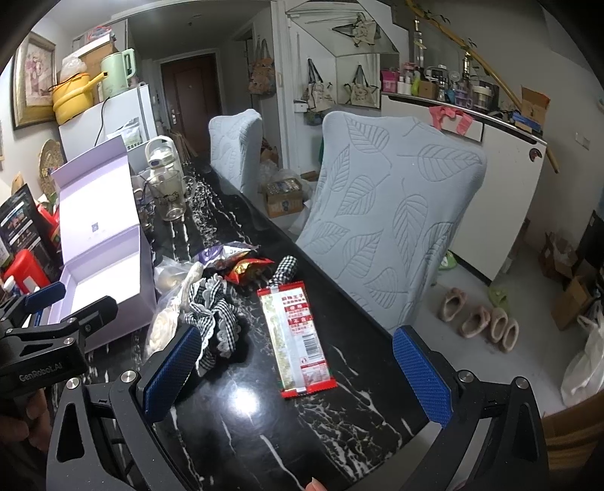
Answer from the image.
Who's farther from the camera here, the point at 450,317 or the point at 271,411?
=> point at 450,317
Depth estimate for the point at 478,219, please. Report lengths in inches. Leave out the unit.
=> 43.3
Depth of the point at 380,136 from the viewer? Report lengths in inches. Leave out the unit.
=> 19.5
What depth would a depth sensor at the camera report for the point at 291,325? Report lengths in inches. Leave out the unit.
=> 10.2
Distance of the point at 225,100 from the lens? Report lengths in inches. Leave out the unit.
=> 120.8
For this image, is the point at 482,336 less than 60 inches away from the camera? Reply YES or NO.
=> YES
